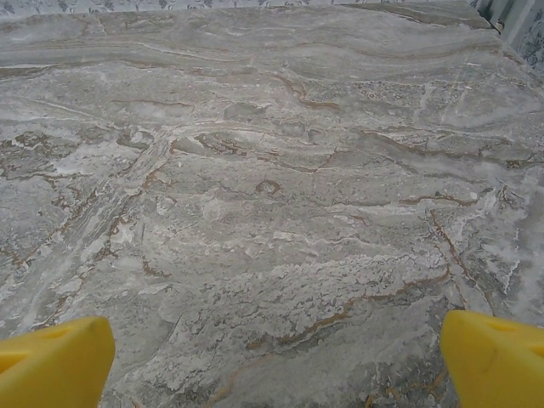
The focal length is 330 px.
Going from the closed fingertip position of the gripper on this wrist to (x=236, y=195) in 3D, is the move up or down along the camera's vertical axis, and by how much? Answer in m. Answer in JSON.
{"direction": "up", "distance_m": 0.041}

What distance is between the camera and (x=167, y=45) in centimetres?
31.5

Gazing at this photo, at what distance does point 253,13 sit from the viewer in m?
0.356

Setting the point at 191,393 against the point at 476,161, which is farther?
the point at 476,161

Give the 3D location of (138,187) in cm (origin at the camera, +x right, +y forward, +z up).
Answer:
(-8.4, 20.6, 1.1)

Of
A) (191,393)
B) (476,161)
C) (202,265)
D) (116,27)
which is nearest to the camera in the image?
(191,393)

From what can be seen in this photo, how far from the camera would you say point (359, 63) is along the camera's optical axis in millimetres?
292

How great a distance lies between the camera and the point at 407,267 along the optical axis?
0.559ft

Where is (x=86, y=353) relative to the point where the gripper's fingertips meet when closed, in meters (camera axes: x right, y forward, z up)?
(-0.048, -0.011, -0.002)

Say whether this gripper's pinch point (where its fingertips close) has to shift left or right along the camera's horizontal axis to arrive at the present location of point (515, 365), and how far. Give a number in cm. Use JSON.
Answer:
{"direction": "right", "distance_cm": 4.8}

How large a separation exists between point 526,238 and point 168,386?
0.645 feet

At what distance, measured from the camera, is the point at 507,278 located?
16.6 cm

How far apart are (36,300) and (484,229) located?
0.781 ft

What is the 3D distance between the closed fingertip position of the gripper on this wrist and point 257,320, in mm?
65

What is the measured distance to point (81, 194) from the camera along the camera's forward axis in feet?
0.667

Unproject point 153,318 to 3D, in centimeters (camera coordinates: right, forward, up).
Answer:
(-5.7, 15.6, -5.4)

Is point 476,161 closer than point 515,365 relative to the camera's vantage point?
No

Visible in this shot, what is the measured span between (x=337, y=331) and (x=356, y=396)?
0.027m

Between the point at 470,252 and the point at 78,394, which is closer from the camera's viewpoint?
the point at 78,394

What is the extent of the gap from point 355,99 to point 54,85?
25.0 centimetres

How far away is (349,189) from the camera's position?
0.203m

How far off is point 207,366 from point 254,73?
231 mm

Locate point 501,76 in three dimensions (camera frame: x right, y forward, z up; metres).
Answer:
(0.192, 0.277, 0.108)

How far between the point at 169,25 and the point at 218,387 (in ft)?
1.116

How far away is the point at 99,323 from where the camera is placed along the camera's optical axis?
0.291 feet

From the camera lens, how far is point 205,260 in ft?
0.572

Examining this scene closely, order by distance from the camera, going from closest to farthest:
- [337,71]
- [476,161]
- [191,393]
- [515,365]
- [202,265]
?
1. [515,365]
2. [191,393]
3. [202,265]
4. [476,161]
5. [337,71]
